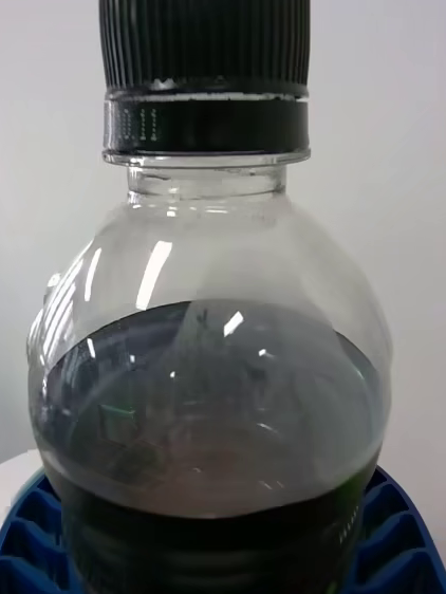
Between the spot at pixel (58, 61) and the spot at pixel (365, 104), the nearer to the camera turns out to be the spot at pixel (365, 104).
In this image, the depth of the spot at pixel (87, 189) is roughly 0.56 m.
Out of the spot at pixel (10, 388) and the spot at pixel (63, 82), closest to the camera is the spot at pixel (63, 82).
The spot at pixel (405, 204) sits 0.33 m from the camera.
